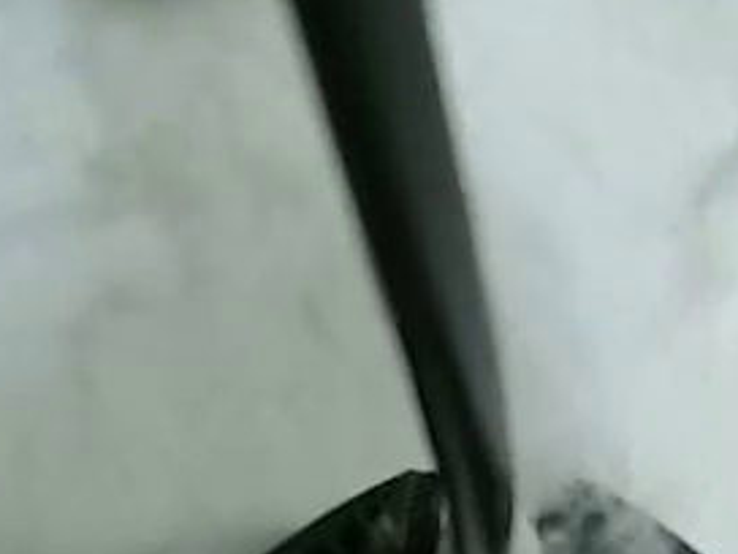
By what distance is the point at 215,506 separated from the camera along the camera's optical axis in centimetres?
15.4

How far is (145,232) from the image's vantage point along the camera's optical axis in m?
0.16

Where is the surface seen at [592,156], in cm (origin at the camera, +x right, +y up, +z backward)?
(2.7, 1.5, -14.8)

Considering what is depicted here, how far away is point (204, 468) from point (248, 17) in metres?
0.06

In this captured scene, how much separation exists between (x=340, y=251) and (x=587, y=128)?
3.4 cm

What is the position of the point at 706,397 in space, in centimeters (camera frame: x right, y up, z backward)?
(4.0, -1.4, -14.2)

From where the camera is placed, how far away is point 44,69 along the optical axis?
6.48 inches

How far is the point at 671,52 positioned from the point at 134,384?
78mm

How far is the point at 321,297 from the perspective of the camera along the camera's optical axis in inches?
6.05

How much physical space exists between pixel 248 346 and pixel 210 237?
0.047 feet

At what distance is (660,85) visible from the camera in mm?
147

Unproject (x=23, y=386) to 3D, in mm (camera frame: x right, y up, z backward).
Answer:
(-43, -14, -161)

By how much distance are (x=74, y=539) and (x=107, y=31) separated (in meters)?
0.06

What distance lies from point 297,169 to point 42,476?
0.05 meters

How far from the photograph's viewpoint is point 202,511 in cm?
15.4

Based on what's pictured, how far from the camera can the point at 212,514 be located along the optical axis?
0.15 m

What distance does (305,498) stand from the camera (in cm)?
15.2

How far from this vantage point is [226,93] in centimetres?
15.9
